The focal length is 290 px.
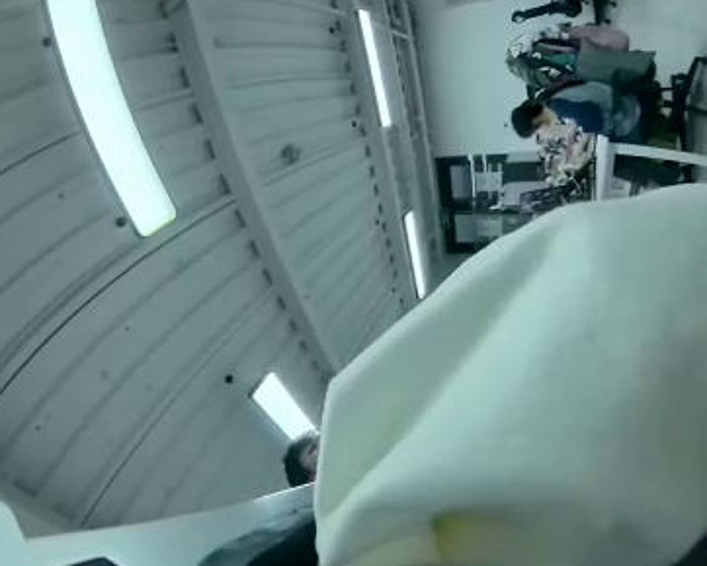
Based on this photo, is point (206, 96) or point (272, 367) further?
point (272, 367)

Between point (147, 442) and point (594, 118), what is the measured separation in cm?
310.1

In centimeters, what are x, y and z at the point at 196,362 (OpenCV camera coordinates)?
(-101.2, 46.5, 177.2)

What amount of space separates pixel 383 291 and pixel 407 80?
310.5 centimetres

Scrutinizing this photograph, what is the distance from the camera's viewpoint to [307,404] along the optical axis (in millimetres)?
2641

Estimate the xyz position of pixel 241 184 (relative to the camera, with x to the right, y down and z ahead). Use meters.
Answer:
(-0.729, -0.644, 1.912)

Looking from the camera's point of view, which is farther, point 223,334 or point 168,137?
point 223,334

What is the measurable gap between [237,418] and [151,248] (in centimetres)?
127.3

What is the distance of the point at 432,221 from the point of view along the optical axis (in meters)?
4.820

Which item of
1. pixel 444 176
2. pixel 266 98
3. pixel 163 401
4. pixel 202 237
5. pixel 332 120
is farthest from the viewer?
pixel 444 176

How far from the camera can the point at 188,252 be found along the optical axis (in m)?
1.757

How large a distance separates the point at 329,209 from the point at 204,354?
1752 mm

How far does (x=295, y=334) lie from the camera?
2557 mm

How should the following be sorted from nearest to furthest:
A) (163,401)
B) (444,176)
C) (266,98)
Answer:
(163,401)
(266,98)
(444,176)

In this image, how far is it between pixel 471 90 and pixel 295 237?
354.2 cm

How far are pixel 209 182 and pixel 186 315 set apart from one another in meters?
0.840

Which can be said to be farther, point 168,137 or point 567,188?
point 168,137

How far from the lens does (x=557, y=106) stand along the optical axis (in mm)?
1365

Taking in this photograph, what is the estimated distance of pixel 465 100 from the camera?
4.016 metres

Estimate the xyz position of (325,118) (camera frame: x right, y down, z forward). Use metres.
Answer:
(-0.307, -1.598, 2.799)

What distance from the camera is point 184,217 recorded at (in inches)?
68.21

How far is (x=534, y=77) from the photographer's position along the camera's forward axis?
4.791ft

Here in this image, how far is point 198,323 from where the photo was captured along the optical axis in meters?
1.802
